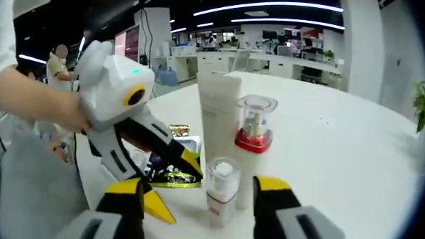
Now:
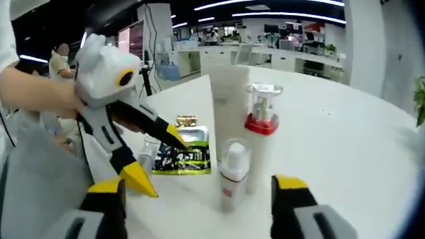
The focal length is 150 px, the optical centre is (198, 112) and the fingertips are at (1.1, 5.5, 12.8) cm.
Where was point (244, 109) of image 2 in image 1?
[235, 123]
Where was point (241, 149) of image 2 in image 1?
[229, 170]
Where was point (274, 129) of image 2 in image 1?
[267, 147]
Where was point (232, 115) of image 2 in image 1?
[222, 129]
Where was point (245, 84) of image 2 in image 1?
[237, 97]
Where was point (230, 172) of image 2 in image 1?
[216, 193]
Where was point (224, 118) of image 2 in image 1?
[213, 132]
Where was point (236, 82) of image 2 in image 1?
[227, 95]
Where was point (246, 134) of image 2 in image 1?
[236, 152]
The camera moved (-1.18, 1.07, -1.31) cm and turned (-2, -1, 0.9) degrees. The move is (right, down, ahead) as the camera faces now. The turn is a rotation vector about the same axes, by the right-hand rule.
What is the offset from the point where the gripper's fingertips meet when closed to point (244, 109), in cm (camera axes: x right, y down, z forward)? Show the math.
In image 1: (235, 123)
Lens distortion: small
Corrected for the turn = (235, 123) rotated by (2, 1, -0.9) degrees = (238, 117)
Shift in y = 117 - 109 = 8 px, too small to triangulate
Estimated depth: about 17.8 cm
Right of the camera = (x - centre x) * depth / focal length = (244 - 198) * 17.8 / 150 = 5.5 cm
Down from the camera = (y - centre y) * depth / focal length = (109 - 112) * 17.8 / 150 = -0.4 cm
Offset = (right, down, depth) - fingertips = (5.5, -0.4, 17.8) - (1.1, 5.5, 12.8) = (4.4, -5.9, 5.0) cm
Between the fingers? no
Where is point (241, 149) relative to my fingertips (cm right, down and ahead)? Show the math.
In image 1: (229, 170)
Lens distortion: small
Corrected for the turn = (229, 170) rotated by (2, 1, -0.9) degrees = (232, 164)
Shift in y = 164 - 149 = 15 px
Pixels from centre = 164 - 112 = 52 px
Depth = (focal length * move down - pixels from centre * move ahead) / shift = (150 * 1.07 - 52 * (-1.31)) / 15 = (160.5 - (-68.12)) / 15 = 228.62 / 15 = 15.2 cm
Right of the camera: about 4.6 cm
Down from the camera: about 4.0 cm
Offset = (right, down, depth) - fingertips = (4.6, 4.0, 15.2) - (1.1, 5.5, 12.8) = (3.5, -1.5, 2.4) cm
Between the fingers? no
